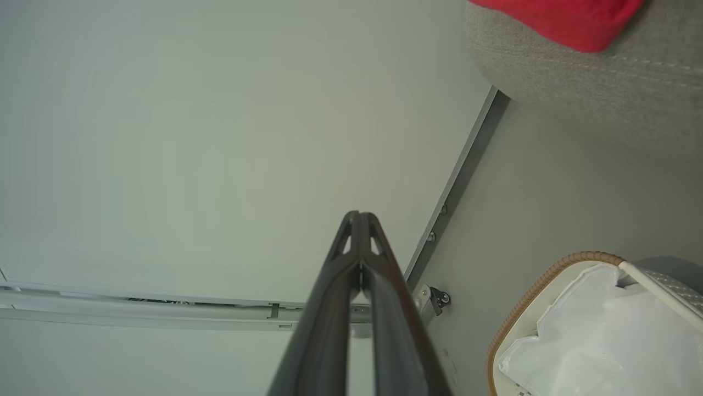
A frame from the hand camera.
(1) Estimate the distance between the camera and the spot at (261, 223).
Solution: approximately 73.0 centimetres
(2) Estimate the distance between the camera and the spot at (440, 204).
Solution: approximately 77.7 centimetres
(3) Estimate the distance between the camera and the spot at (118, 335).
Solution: approximately 63.9 centimetres
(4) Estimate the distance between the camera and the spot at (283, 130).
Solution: approximately 61.5 centimetres
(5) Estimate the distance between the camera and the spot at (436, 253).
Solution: approximately 87.4 centimetres
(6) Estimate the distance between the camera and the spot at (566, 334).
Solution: approximately 38.4 centimetres
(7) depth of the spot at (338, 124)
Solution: approximately 62.4 centimetres
